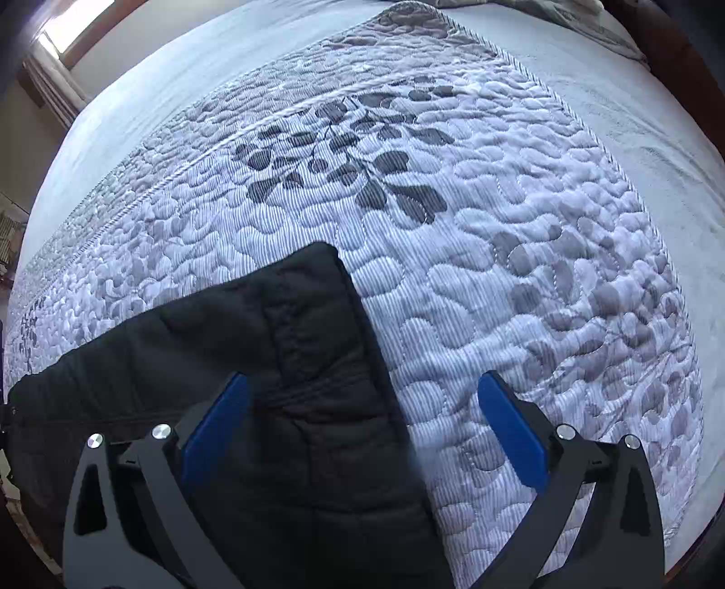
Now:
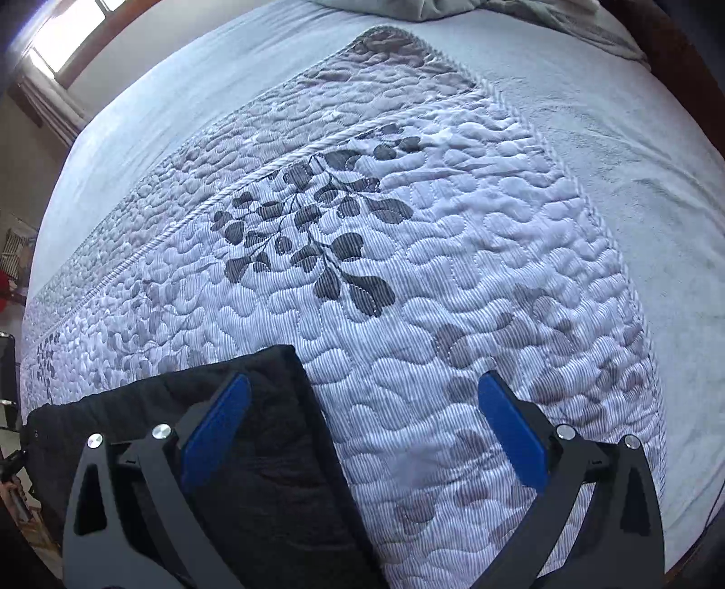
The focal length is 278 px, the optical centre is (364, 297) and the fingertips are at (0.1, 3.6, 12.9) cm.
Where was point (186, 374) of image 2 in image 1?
[188, 301]
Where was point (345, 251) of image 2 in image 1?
[390, 165]
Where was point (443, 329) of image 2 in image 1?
[499, 236]
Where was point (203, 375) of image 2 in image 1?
[211, 296]
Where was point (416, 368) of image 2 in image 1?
[476, 274]
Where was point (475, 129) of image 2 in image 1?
[501, 86]
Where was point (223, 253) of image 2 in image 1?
[246, 178]
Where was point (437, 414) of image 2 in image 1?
[503, 326]
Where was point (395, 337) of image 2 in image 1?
[452, 242]
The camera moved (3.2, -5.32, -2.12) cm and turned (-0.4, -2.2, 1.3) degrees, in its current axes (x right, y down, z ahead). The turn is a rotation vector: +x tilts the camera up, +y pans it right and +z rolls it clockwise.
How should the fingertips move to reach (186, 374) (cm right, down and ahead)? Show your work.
In image 1: (188, 301)
Lens distortion: too large to triangulate
Estimated depth ≈ 15.8 cm
Right of the camera ≈ -12.3 cm
Down from the camera ≈ 5.4 cm
Offset = (right, down, depth) - fingertips = (-12.3, 5.4, 15.8) - (0.1, 3.6, 12.9) = (-12.4, 1.8, 2.9) cm
Would the fingertips close on that exact spot? no
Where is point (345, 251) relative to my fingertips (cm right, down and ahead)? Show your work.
In image 1: (390, 165)
Lens distortion: too large to triangulate
Estimated depth ≈ 17.8 cm
Right of the camera = (x - centre x) · depth / focal length = (345 - 364) · 17.8 / 278 = -1.2 cm
Down from the camera = (y - centre y) · depth / focal length = (251 - 297) · 17.8 / 278 = -2.9 cm
Offset = (right, down, depth) - fingertips = (-1.2, -2.9, 17.8) - (0.1, 3.6, 12.9) = (-1.3, -6.5, 4.9) cm
Would the fingertips close on that exact spot? no
